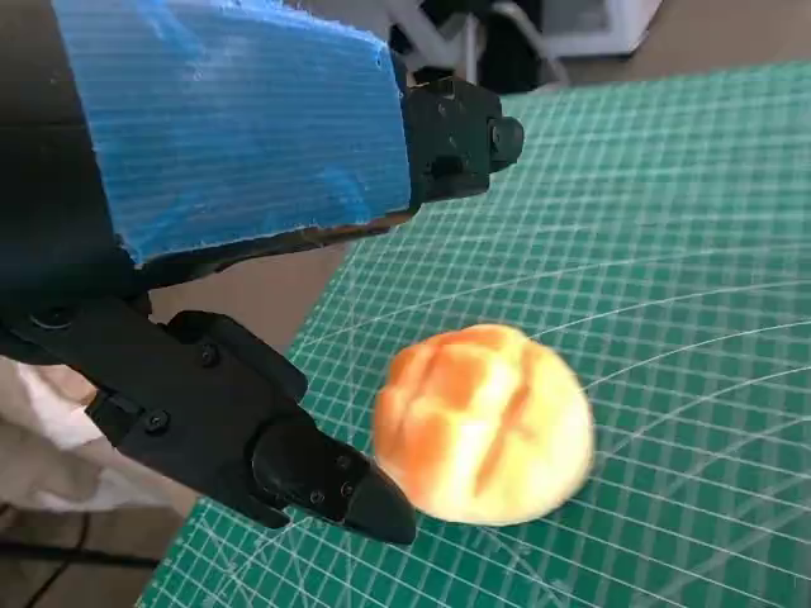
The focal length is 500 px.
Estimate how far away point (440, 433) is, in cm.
15.9
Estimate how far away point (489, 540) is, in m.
0.179
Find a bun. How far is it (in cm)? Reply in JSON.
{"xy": [484, 424], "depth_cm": 15.6}
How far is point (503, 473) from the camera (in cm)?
15.1
